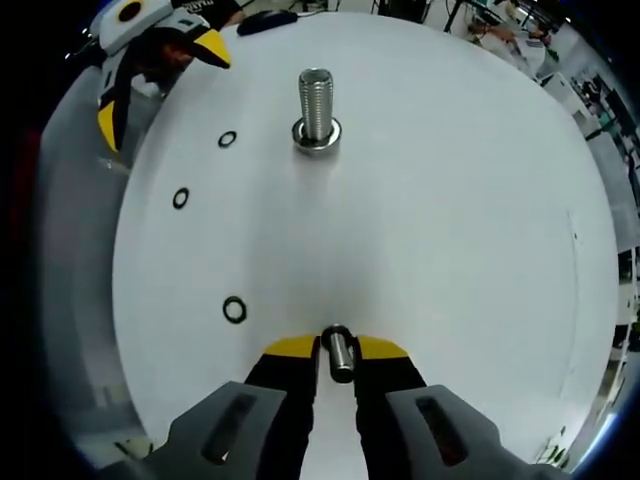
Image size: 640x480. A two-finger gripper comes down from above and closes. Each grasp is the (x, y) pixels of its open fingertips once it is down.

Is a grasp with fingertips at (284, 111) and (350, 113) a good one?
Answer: Yes

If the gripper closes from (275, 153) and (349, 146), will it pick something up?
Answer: No

